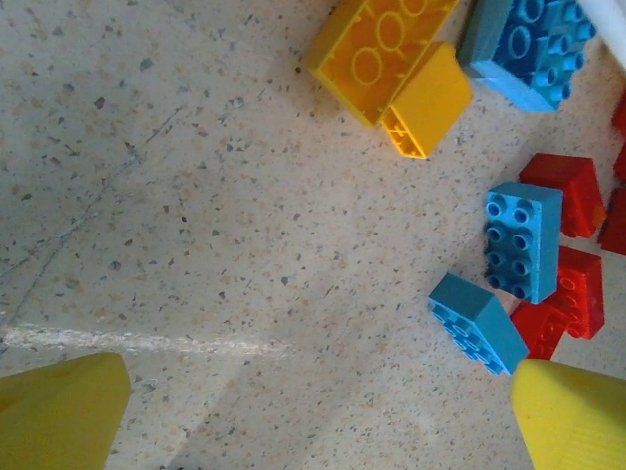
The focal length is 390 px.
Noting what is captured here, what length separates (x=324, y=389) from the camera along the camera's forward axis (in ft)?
0.650

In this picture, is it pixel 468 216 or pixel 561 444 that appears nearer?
pixel 561 444

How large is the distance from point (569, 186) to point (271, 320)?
0.569ft

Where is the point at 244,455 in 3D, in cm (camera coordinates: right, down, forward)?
(-3.3, 10.6, 18.4)

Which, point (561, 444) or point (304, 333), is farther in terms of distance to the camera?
point (304, 333)

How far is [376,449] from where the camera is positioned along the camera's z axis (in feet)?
0.763

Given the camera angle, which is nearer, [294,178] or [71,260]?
[71,260]

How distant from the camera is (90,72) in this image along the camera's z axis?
0.115 meters

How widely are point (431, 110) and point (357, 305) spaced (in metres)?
0.097

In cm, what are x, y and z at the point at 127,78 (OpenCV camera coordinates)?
(-5.8, -4.9, 12.0)

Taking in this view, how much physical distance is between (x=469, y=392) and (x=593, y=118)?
20.2 cm

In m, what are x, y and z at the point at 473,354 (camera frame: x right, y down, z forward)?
(0.097, 0.072, 0.233)

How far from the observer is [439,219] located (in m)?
0.206

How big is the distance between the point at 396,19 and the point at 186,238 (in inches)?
4.37

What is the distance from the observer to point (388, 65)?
0.470ft

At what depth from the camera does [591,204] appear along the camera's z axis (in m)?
0.218

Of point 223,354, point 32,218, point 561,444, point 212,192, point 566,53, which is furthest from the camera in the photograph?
point 566,53

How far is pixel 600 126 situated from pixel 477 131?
12.4cm

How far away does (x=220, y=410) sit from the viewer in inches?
6.70

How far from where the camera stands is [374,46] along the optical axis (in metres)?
0.139

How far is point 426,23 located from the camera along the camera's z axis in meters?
0.147

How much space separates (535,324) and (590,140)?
12.9 centimetres

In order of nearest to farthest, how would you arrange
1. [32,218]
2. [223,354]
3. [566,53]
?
[32,218] < [223,354] < [566,53]
